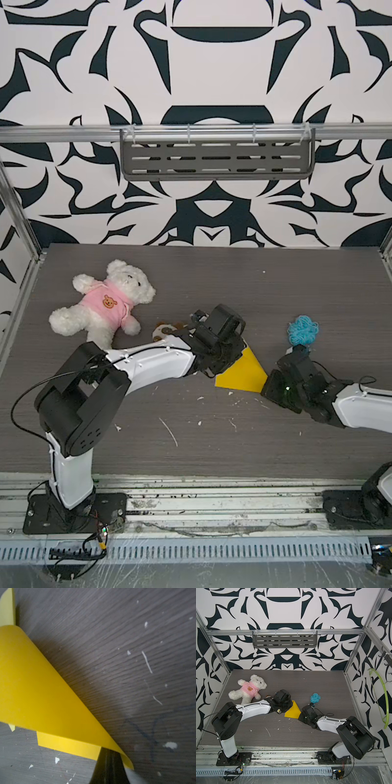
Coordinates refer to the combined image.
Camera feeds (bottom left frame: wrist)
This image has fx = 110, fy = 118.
- fingertips to the paper at (20, 681) under 6 cm? Write 1 for yes and 0 for no.
= 0
